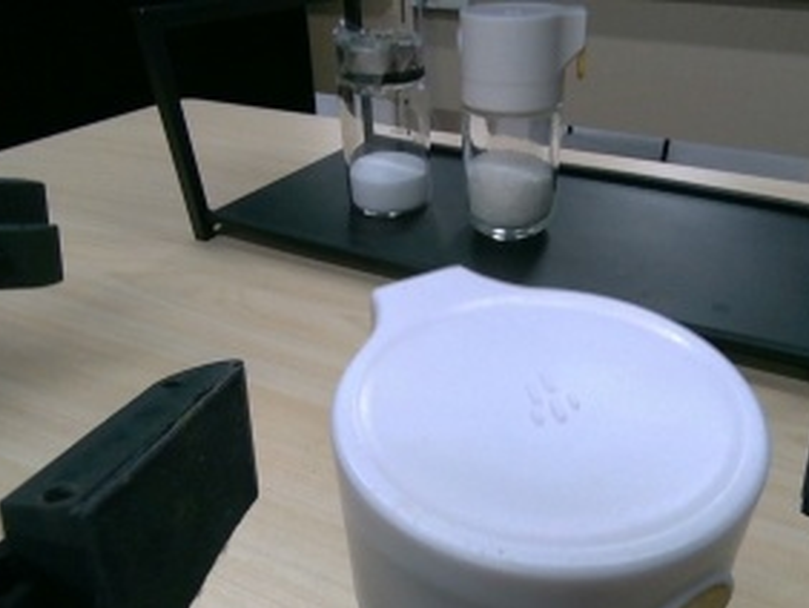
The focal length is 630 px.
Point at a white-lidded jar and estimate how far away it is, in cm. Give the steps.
Location: (549, 425)
Edge pixels: (339, 477), (764, 477)
Size in the image = 764 − 339 = 425 px
True size ≈ 5.1 cm
Depth = focal length × true size ÷ size in the image = 630 × 5.1 ÷ 425 = 7.6 cm
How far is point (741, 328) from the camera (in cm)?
31.9
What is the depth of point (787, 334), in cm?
31.4
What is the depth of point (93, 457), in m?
0.07
